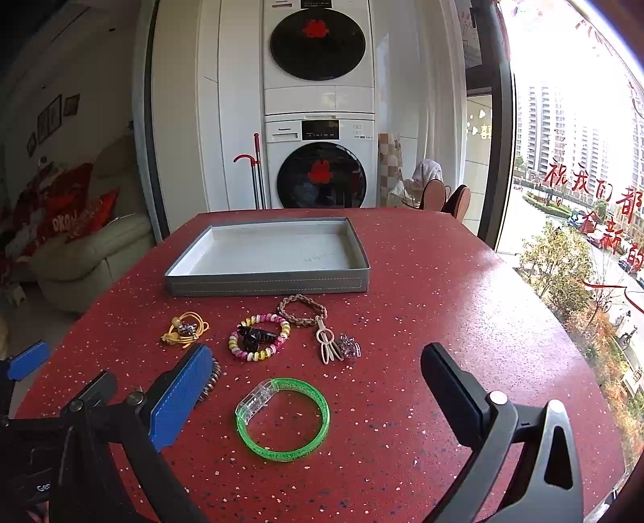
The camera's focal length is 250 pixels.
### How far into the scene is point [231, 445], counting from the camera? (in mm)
154mm

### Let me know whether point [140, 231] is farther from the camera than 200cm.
No

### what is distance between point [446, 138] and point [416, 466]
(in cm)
129cm

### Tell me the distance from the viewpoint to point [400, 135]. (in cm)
126cm

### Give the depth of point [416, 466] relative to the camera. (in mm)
133mm

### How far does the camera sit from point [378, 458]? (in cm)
14cm

